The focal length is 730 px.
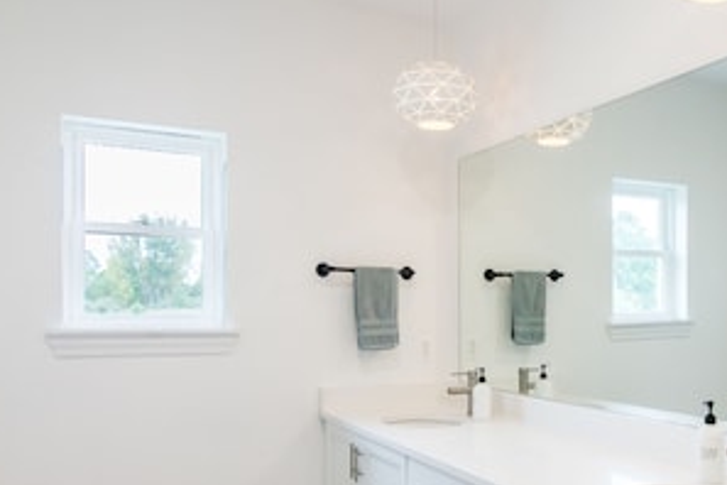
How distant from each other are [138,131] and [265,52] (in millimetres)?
610

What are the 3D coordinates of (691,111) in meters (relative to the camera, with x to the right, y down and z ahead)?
(0.98, -0.40, 2.10)

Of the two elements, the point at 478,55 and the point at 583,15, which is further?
the point at 478,55

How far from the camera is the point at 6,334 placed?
2922 millimetres

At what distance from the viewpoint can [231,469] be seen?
3119 millimetres

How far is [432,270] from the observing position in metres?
3.50

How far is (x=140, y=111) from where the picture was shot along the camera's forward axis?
3.15m

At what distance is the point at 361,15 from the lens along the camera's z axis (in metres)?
3.49

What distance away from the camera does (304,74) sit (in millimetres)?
3386

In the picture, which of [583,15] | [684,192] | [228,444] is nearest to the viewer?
[684,192]

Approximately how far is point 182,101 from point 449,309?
1421 millimetres

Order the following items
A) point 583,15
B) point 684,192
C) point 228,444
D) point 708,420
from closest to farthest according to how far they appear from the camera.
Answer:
point 708,420
point 684,192
point 583,15
point 228,444

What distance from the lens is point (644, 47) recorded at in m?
2.32

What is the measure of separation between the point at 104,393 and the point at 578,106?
6.88 ft

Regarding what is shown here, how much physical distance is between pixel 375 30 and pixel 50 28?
1.28 m

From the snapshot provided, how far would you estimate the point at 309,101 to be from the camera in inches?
133

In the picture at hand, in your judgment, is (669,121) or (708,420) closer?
(708,420)

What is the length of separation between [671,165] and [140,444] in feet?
7.41

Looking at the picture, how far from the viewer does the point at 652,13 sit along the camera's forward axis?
7.54ft

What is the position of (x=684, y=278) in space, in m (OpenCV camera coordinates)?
(0.99, 0.10, 2.12)

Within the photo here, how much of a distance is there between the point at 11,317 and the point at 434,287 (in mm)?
1671

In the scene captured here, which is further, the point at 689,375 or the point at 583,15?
the point at 583,15

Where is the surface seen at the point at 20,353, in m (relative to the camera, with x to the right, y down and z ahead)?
(-1.20, 0.42, 2.93)
